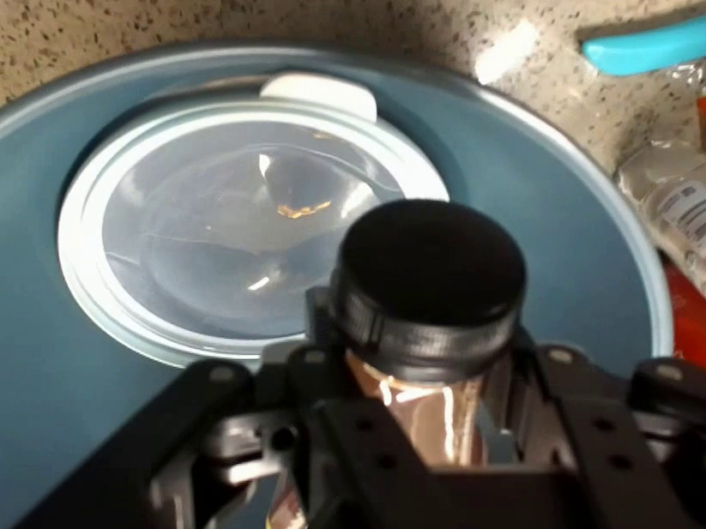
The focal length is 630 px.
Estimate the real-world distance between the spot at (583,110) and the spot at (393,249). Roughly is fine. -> About 21 cm.
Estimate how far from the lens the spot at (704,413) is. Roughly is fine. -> About 12 cm.
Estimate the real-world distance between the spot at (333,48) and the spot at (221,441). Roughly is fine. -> About 11 cm.
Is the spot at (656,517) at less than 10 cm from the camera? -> Yes.
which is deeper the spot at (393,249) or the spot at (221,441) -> The spot at (393,249).
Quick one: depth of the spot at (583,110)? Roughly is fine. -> About 32 cm.
